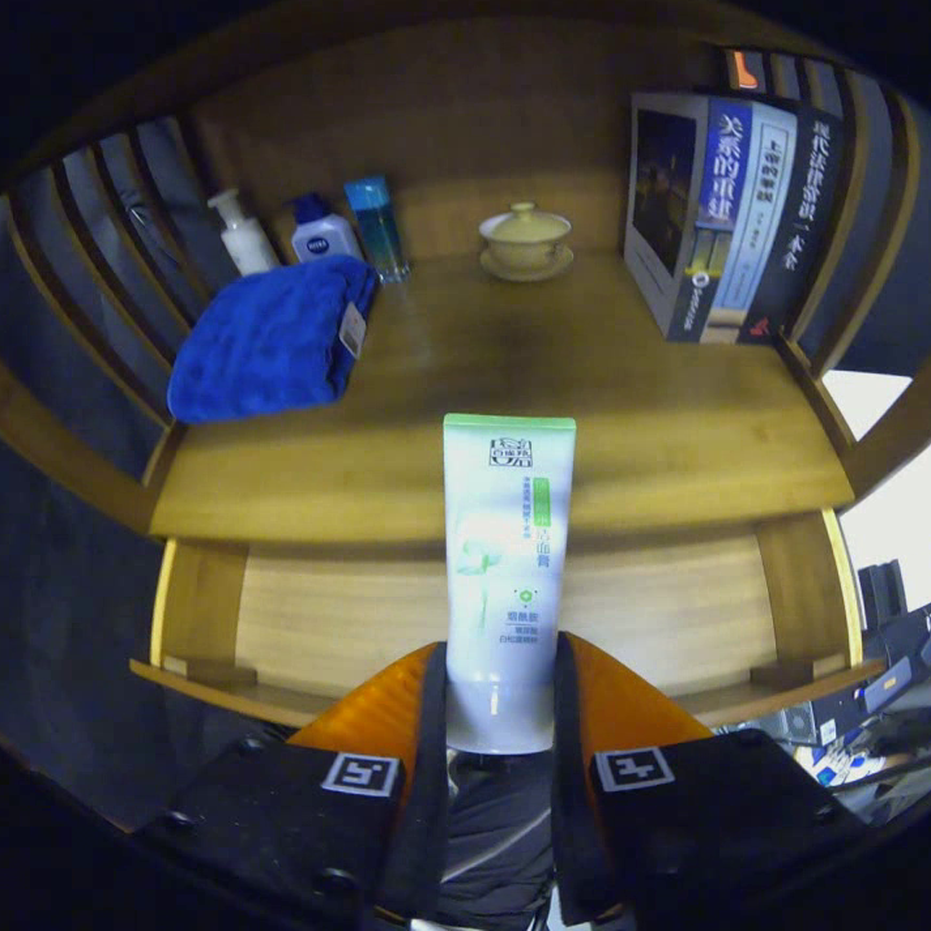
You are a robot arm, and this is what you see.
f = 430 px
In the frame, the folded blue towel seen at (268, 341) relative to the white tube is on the left.
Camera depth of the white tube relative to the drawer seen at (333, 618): closer.
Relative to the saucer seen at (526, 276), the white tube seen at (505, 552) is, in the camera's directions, 2.4 centimetres left, 25.8 centimetres down and 26.8 centimetres back.
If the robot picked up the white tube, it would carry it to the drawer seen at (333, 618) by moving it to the left in the frame.
